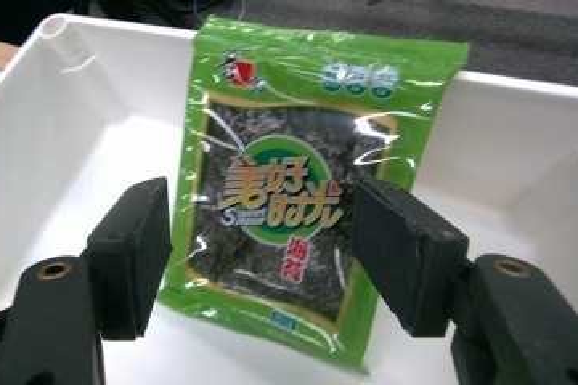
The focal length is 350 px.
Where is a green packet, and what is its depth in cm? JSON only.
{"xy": [312, 108], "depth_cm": 15.1}
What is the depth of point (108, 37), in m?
0.20
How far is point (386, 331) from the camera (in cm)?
17.2
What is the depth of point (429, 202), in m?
0.19
